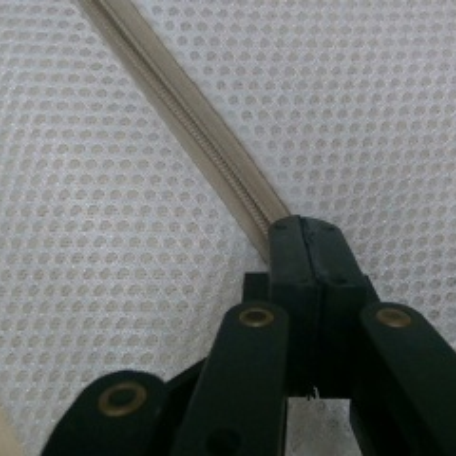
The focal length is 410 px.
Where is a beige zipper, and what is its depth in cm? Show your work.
Position in the image: (211, 145)
Edges: (173, 130), (208, 104)
Span in pixels = sqrt((208 - 173)^2 + (130 - 104)^2) = 44 px
Physical span ≈ 1.1 cm
Distance from the camera = focal length * physical span / span in pixels = 410 * 1.1 / 44 = 10.3 cm
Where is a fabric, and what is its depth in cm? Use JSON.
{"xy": [443, 122], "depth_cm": 10.3}
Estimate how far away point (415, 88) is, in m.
0.10
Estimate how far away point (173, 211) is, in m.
0.10
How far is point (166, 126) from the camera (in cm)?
9.9
